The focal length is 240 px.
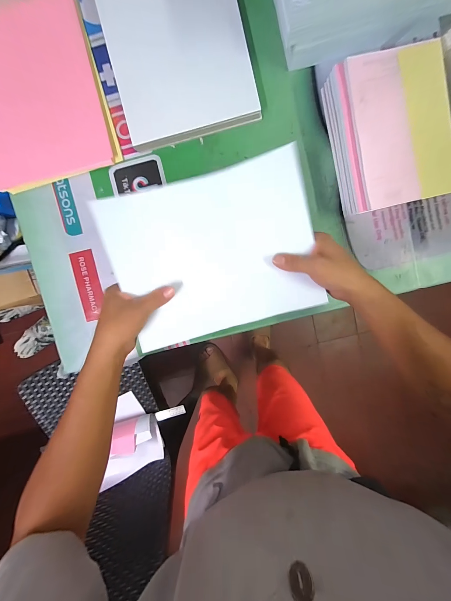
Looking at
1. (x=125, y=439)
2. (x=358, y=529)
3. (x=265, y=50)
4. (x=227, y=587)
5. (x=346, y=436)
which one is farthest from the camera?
(x=346, y=436)

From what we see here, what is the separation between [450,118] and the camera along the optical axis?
35.1 centimetres

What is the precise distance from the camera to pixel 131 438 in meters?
0.71

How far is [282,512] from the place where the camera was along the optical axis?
26.2 centimetres

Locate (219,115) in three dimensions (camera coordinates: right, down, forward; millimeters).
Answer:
(-11, -322, 422)

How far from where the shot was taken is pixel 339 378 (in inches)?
46.31

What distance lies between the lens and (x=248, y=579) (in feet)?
0.64

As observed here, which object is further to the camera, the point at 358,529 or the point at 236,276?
the point at 236,276

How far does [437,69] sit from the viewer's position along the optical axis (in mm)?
349

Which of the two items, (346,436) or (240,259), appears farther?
(346,436)

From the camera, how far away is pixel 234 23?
37.0 cm

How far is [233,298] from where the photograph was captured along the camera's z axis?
35.3 cm

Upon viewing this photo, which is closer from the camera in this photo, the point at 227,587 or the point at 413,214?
the point at 227,587

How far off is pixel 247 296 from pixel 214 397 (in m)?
0.42

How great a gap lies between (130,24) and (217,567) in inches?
26.79

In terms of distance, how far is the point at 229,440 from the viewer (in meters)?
0.54

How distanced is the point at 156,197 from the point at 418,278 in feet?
1.50

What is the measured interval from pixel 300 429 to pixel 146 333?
39.2cm

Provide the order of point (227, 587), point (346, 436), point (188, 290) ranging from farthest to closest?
point (346, 436) > point (188, 290) > point (227, 587)

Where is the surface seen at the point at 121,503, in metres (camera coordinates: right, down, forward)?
(-0.302, 0.589, 0.703)

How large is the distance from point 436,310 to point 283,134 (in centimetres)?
126.3

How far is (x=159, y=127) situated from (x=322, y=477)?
1.974 ft

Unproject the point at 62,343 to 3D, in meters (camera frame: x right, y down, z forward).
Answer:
(-0.310, 0.082, 0.461)
